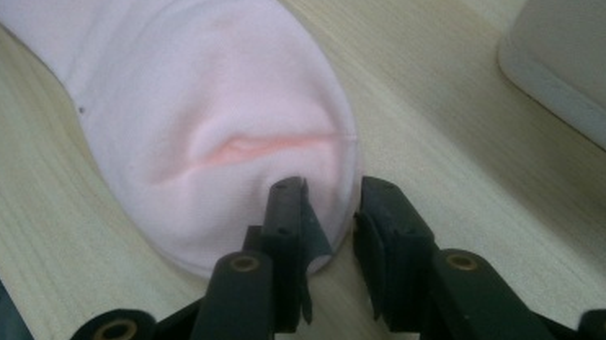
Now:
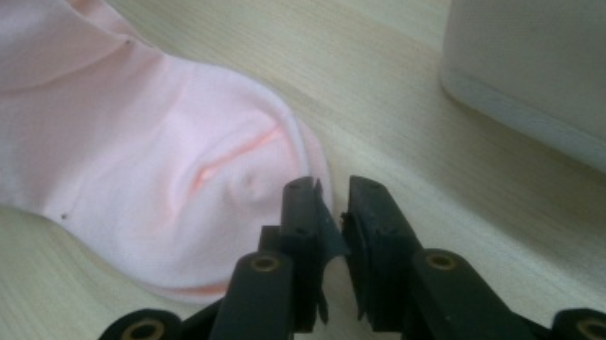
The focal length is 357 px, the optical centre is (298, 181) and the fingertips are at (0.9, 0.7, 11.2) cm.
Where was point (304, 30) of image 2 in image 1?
out of view
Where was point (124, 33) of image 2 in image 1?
out of view
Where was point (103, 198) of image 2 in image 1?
[120, 114]
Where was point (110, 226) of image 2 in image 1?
[122, 156]
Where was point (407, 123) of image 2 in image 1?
[456, 95]
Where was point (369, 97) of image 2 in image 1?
[422, 63]
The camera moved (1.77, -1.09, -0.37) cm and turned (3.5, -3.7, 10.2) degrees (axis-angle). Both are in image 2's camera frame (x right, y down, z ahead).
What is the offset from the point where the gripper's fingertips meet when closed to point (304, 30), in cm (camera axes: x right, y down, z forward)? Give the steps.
Same point in image 1: out of view, so can't triangulate
Estimated depth ~ 14.2 cm
Right of the camera = (x - centre x) * depth / focal length = (304 - 298) * 14.2 / 357 = 0.2 cm
Down from the camera = (y - centre y) * depth / focal length = (30 - 181) * 14.2 / 357 = -6.0 cm
From the fingertips = (right, down, depth) - fingertips = (0.2, -6.0, 14.2) - (0.9, 0.7, 11.2) = (-0.7, -6.7, 3.0) cm
Between the fingers? no
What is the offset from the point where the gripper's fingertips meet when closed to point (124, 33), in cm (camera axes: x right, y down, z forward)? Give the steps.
Same point in image 1: out of view, so can't triangulate
Estimated depth ~ 15.7 cm
Right of the camera = (x - centre x) * depth / focal length = (124 - 298) * 15.7 / 357 = -7.7 cm
Down from the camera = (y - centre y) * depth / focal length = (33 - 181) * 15.7 / 357 = -6.5 cm
From the fingertips = (right, down, depth) - fingertips = (-7.7, -6.5, 15.7) - (0.9, 0.7, 11.2) = (-8.6, -7.2, 4.5) cm
Between the fingers? no
